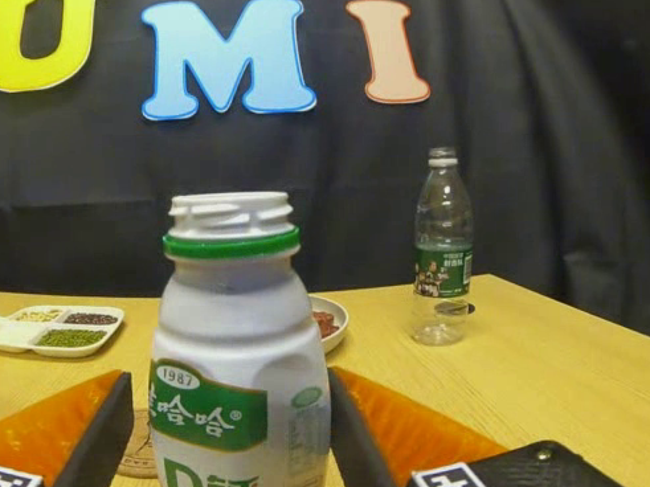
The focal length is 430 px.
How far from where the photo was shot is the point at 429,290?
44.3 cm

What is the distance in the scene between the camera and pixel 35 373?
320 mm

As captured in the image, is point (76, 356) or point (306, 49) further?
point (306, 49)

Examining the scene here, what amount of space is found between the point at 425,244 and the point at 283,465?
0.354 m

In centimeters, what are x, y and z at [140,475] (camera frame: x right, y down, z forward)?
(-9.8, 16.4, 20.8)

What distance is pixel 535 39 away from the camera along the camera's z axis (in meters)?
0.811

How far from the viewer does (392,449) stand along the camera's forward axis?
10.4 cm

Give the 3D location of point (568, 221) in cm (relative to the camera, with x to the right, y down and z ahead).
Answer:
(53.8, -3.9, 84.2)

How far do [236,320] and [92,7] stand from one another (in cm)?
86.9

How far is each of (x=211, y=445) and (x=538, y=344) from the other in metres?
0.409

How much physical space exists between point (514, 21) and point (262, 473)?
1.084 metres

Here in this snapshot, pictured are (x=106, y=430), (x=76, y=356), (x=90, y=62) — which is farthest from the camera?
(x=90, y=62)

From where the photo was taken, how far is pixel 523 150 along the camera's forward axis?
33.69 inches

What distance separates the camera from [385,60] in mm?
817

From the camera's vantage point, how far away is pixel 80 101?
662 millimetres

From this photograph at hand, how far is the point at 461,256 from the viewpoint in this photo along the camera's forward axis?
435mm

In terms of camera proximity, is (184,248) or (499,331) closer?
(184,248)

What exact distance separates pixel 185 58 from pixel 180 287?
0.750 meters

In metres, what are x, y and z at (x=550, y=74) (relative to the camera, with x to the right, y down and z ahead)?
(0.528, -0.401, 0.810)

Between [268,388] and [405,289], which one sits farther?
[405,289]

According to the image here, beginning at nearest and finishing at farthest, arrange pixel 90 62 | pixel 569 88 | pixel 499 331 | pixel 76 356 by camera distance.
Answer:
pixel 76 356
pixel 499 331
pixel 90 62
pixel 569 88

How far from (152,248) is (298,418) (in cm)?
69.0

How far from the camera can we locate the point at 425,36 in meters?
0.838
